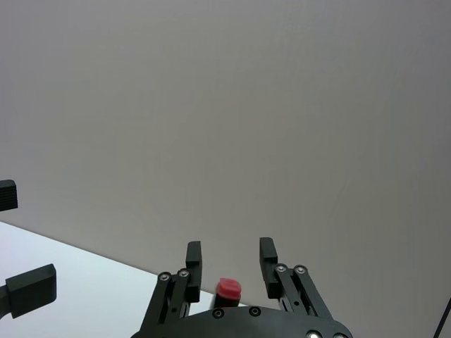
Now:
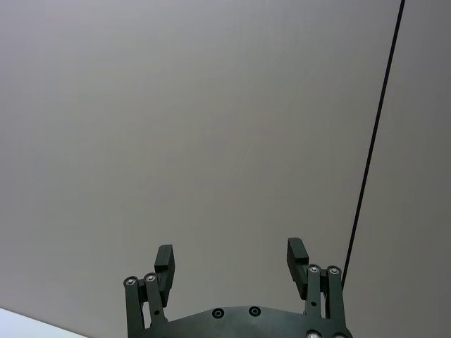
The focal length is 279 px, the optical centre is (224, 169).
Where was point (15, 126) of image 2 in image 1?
[58, 15]
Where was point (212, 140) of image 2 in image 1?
[330, 23]
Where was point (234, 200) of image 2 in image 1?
[351, 106]
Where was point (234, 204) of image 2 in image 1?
[351, 112]
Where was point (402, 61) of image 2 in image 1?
out of view
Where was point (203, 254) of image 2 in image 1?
[300, 177]
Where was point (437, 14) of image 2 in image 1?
out of view
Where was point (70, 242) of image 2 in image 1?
[127, 164]
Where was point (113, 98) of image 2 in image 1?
out of view
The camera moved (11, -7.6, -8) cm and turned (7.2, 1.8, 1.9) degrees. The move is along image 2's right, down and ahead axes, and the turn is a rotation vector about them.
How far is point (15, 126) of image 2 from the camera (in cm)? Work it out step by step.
In image 1: (58, 15)
Lens distortion: small
With the camera's turn undone = (58, 15) rotated by (-7.2, -1.8, -1.9) degrees = (52, 61)
Disparity in y = 61 - 126 = -65 px
Pixels from centre = 61 - 169 = -108 px
Depth = (focal length * move down - pixels from centre * move ahead) / disparity = (279 * (-7.6) - (-108) * (-8)) / (-65) = (-2120.4 - 864) / (-65) = -2984.4 / (-65) = 45.9 cm
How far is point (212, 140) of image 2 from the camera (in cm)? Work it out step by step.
In image 1: (330, 23)
Lens distortion: small
With the camera's turn undone = (330, 23) rotated by (-7.2, -1.8, -1.9) degrees = (311, 63)
Disparity in x = 311 - 212 = 99 px
Pixels from centre = 311 - 224 = 87 px
Depth = (focal length * move right - pixels from centre * move ahead) / disparity = (279 * 11 - 87 * (-8)) / 99 = (3069 - (-696)) / 99 = 3765 / 99 = 38.0 cm
